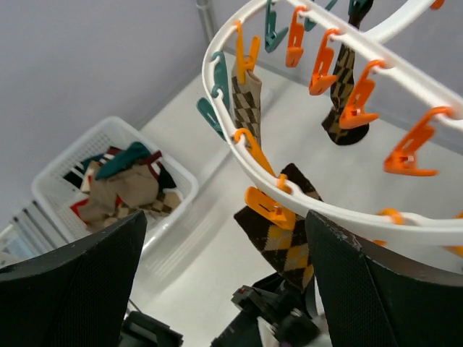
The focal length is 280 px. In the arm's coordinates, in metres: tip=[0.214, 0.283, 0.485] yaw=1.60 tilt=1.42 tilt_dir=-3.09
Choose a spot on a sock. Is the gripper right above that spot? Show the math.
Sock: at (283, 247)
Going straight down, the gripper lands at: (261, 310)
Gap right in the picture ~ 0.034 m
Gap up in the picture ~ 0.012 m
Picture right, in the arm's axes = (cos(yaw), sin(yaw)) = (cos(1.60), sin(1.60)) = (-0.029, 1.000)
Picture up, in the arm's axes = (-sin(yaw), cos(yaw)) = (-1.000, -0.029)
Move = gap right * picture right + gap up * picture up = 0.034 * (-0.029, 1.000) + 0.012 * (-1.000, -0.029) = (-0.013, 0.034) m
Target = tip + move = (0.214, 0.283) + (-0.013, 0.034) = (0.201, 0.317) m
Distance to move = sqrt((-0.013)**2 + 0.034**2) = 0.036 m
Lined up (within 0.02 m)? 0.036 >= 0.02, so no
